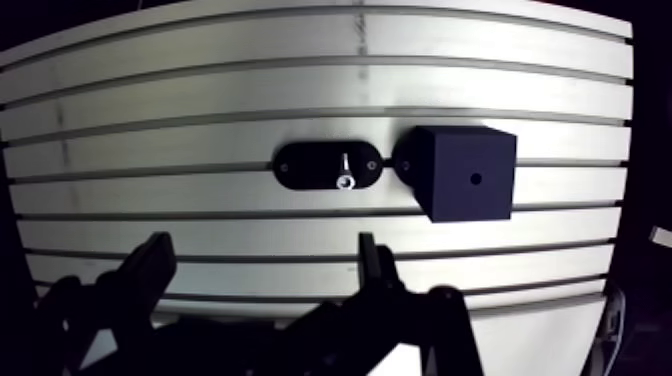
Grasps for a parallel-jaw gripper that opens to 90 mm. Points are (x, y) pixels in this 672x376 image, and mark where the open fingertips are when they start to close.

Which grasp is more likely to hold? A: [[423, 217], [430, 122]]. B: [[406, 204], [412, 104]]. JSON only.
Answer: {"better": "A", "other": "slips"}

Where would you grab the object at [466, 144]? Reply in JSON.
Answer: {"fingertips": [[422, 217], [433, 122]]}

